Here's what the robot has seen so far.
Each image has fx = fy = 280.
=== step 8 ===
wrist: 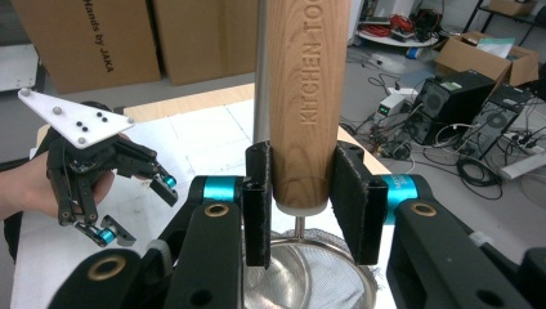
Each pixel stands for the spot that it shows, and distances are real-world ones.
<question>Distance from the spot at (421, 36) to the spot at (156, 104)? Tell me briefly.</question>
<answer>~115.9 inches</answer>
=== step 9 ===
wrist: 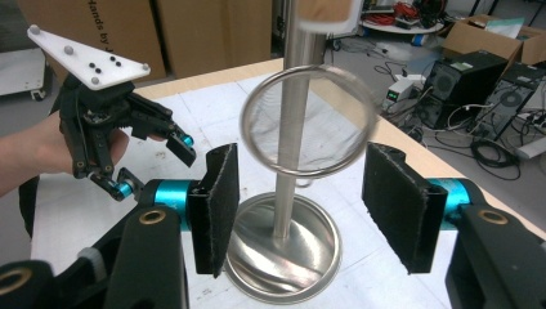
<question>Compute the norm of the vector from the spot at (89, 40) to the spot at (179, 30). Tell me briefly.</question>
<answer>Just about 20.0 inches.</answer>
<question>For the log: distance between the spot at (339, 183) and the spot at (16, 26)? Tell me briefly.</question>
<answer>Approximately 112.1 inches.</answer>
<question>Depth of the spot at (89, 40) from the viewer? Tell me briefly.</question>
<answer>It's about 62.9 inches away.</answer>
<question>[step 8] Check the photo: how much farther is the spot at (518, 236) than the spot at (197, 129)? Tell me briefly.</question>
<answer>Estimated 27.5 inches.</answer>
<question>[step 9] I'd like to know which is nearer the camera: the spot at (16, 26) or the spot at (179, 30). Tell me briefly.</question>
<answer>Should be the spot at (179, 30).</answer>
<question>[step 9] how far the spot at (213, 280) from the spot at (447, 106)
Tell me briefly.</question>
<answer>Straight line: 65.2 inches.</answer>
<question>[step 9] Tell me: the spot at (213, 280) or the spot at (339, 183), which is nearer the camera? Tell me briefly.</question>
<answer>The spot at (213, 280) is closer.</answer>
